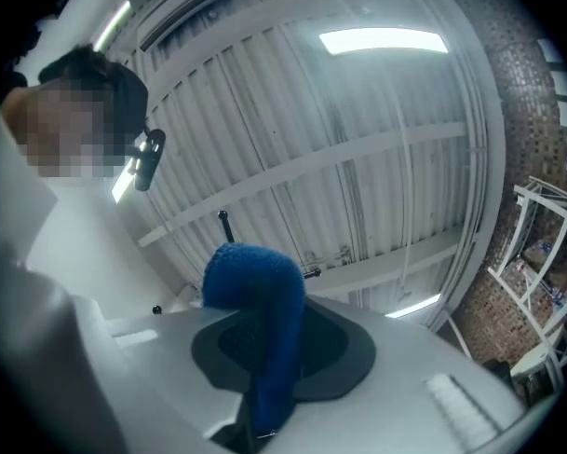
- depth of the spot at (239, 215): 178 cm
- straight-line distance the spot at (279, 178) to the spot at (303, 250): 106 cm
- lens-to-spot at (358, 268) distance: 177 cm
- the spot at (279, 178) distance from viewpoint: 125 cm
